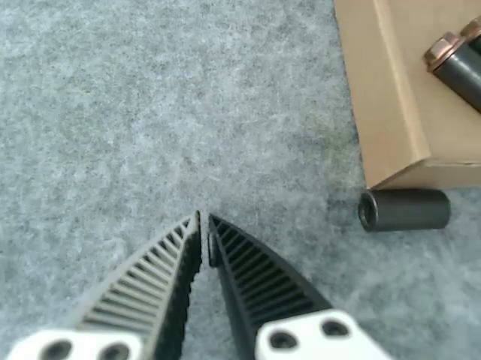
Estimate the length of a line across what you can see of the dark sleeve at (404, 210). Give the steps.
Actual size ≈ 1.6 cm
Edges: (403, 189), (405, 229)
Size in pixels = √((405 - 403)² + (229 - 189)²) = 40 px
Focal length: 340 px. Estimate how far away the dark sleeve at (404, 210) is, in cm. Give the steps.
Distance from the camera = focal length × actual size / size in pixels = 340 × 1.6 / 40 = 13.6 cm
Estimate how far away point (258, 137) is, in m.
0.153
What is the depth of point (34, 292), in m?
0.132
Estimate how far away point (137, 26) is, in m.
0.166
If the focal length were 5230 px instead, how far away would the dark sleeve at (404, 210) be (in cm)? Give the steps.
Distance from the camera = focal length × actual size / size in pixels = 5230 × 1.6 / 40 = 209.2 cm
